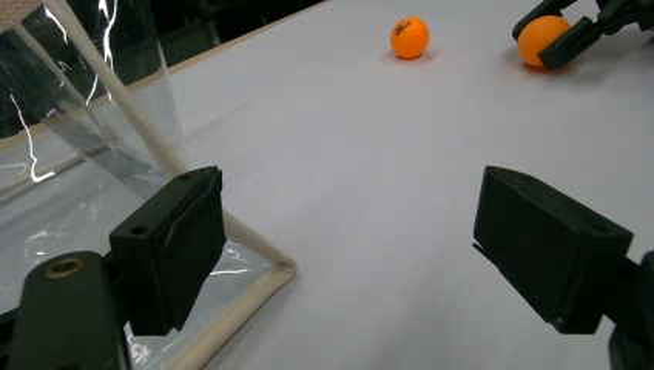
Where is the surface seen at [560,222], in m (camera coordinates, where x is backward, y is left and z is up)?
(-0.069, -0.049, -0.008)

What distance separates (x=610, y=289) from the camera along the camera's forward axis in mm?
66

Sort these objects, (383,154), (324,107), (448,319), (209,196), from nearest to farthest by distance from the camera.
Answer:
(209,196) → (448,319) → (383,154) → (324,107)

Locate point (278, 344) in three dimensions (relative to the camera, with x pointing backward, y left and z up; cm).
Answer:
(-15.1, 2.2, -7.2)

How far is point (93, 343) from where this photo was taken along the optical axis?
0.049m

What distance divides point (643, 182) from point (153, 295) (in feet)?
0.837

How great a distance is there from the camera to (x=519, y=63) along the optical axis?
324 mm

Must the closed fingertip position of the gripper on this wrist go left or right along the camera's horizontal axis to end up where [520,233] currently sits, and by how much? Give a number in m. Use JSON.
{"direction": "right", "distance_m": 0.037}

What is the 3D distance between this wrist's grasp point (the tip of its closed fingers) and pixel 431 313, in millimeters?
80

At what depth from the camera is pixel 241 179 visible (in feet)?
0.803

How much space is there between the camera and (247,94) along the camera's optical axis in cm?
35.0

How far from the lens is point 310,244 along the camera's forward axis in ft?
0.629

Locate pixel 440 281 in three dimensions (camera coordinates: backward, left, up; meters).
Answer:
(-0.164, -0.056, -0.047)

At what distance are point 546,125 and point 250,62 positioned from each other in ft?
1.075

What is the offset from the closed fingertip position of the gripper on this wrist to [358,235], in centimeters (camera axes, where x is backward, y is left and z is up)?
(-8.1, -0.8, -2.7)

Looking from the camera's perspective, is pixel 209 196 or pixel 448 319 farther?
pixel 448 319

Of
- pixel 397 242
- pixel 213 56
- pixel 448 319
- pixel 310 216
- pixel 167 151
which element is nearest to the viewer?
pixel 167 151

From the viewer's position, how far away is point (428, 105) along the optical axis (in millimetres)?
288

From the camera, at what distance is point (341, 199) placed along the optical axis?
0.216 m

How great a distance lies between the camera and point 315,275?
0.579 feet

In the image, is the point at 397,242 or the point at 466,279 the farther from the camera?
the point at 397,242

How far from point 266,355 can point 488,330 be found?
9.8 cm

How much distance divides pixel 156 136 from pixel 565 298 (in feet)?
0.449

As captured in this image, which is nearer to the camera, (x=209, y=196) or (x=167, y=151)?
(x=209, y=196)

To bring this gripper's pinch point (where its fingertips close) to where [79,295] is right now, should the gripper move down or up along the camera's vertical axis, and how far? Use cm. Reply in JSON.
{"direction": "down", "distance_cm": 1.7}

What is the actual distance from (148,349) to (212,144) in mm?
173

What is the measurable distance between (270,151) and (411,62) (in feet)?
0.636
